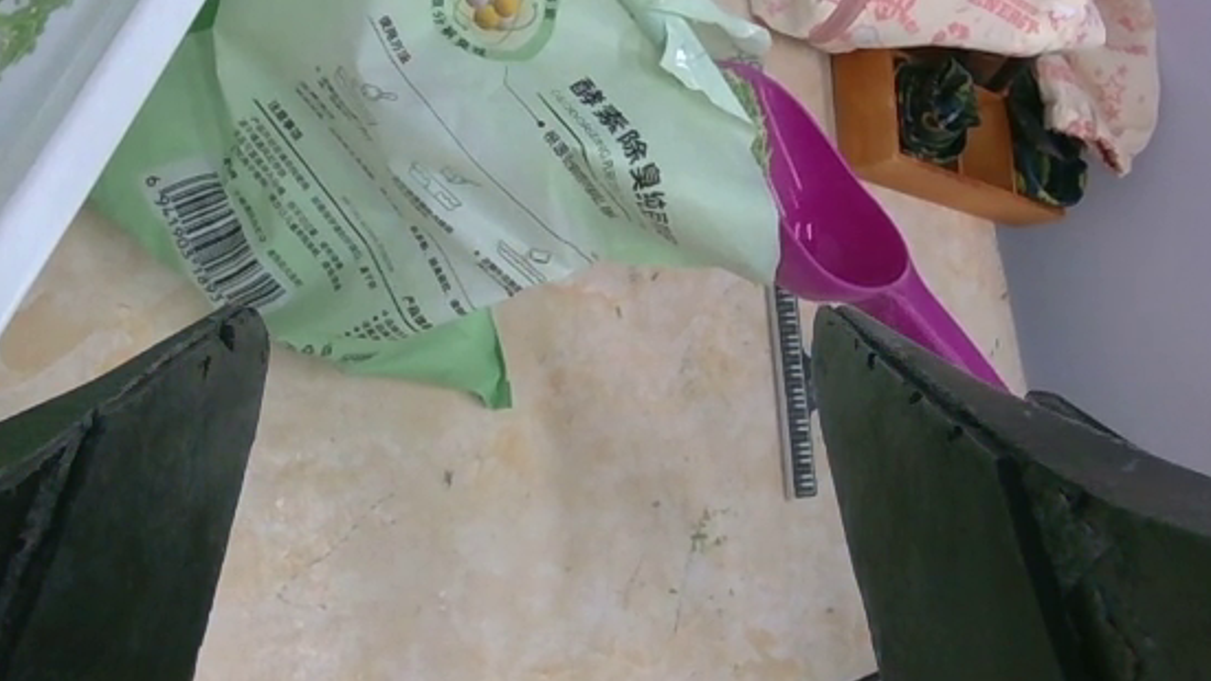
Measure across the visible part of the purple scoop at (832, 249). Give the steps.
Physical span ~ 5.2 cm
Edges: (783, 287), (883, 212)
Span in the image = sqrt((883 - 783)**2 + (287 - 212)**2) = 125 px
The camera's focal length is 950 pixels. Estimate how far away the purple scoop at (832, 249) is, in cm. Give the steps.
Depth = focal length * physical span / span in the image = 950 * 5.2 / 125 = 39.5 cm
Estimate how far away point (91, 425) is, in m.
0.094
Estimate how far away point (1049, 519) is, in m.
0.080
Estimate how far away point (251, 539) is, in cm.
40.4
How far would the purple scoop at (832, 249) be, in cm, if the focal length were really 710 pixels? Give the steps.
Depth = focal length * physical span / span in the image = 710 * 5.2 / 125 = 29.5 cm
